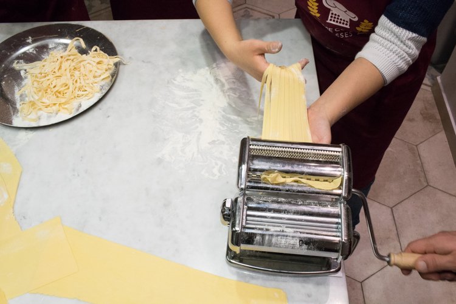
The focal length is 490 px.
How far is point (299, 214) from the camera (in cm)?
79.1
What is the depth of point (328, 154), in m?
0.828
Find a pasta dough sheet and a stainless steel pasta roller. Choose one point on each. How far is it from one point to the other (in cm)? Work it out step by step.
Pasta dough sheet: at (300, 180), depth ≈ 82.2 cm
Stainless steel pasta roller: at (292, 209), depth ≈ 79.4 cm
Gap in the image plane ≈ 4.8 cm
Depth gap = 82.2 - 79.4 = 2.8 cm
Total distance = √(gap in the image plane² + depth gap²) = √(4.8² + 2.8²) = 5.6 cm
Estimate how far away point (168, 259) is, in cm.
89.9
